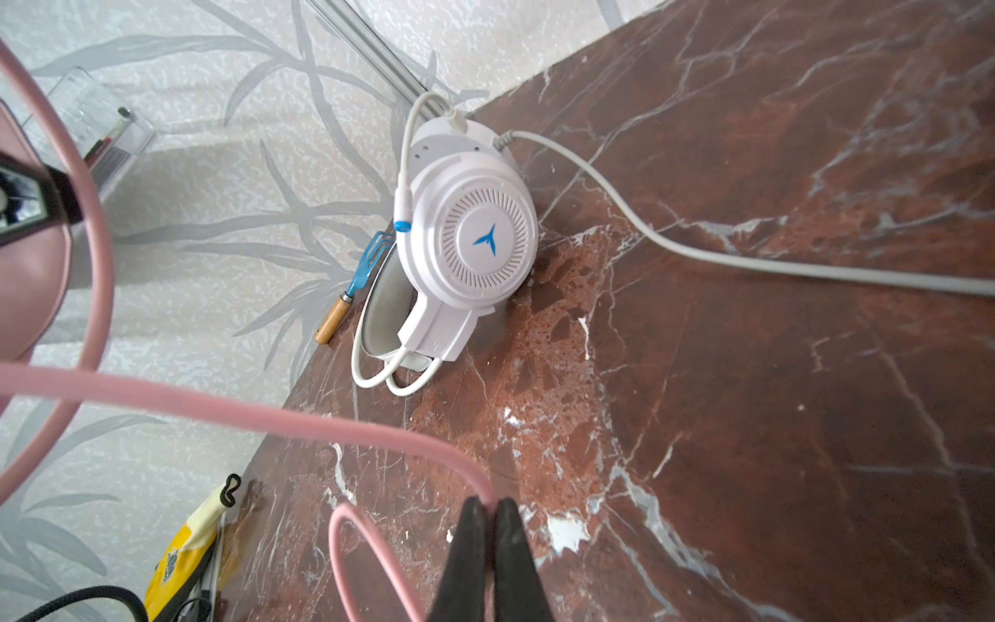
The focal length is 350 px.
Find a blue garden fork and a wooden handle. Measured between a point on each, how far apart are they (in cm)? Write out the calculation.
Blue garden fork: at (381, 238), depth ≈ 53.3 cm
Wooden handle: at (340, 309), depth ≈ 54.0 cm
Offset in the image plane ≈ 12.0 cm
Depth offset = 54.0 - 53.3 = 0.7 cm
Straight-line distance = sqrt(offset in the image plane^2 + depth offset^2) = sqrt(12.0^2 + 0.7^2) = 12.0 cm
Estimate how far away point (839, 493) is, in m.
0.103
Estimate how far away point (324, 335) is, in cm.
54.8
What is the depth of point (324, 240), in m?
0.639
